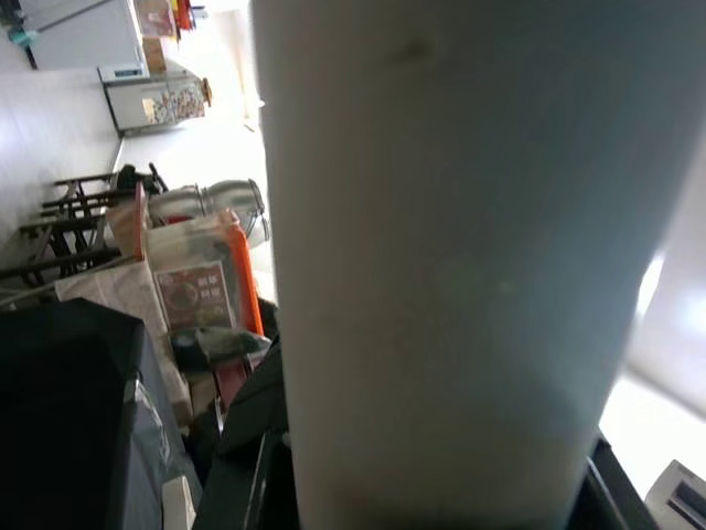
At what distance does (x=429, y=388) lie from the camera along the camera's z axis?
53mm

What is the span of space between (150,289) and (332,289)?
127.6 cm

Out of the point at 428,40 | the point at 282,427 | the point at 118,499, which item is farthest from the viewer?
the point at 118,499

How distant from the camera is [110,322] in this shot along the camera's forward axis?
883mm

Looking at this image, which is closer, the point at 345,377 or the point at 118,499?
the point at 345,377

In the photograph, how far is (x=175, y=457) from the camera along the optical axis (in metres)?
0.845

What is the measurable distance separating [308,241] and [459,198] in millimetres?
18

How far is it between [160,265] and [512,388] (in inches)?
52.01

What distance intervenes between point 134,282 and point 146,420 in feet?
1.809

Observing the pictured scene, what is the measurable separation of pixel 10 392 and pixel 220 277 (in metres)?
0.571

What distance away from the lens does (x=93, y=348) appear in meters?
0.856

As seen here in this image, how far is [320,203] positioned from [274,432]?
0.037 meters

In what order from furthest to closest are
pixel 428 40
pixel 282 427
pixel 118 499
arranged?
pixel 118 499
pixel 282 427
pixel 428 40

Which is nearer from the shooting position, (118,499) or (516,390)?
(516,390)

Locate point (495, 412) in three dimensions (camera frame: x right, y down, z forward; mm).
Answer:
(17, 18, 54)

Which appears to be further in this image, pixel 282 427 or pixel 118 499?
pixel 118 499

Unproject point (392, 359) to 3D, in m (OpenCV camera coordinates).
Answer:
(0.004, 0.011, 0.053)

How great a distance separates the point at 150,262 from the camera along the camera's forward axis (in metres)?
1.244

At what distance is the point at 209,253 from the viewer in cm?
129.8

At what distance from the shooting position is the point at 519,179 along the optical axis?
0.044m

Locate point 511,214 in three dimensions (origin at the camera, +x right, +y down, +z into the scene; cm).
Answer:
(1.6, -0.5, 4.5)

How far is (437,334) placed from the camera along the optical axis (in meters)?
0.051

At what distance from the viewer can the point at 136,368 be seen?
0.796 meters
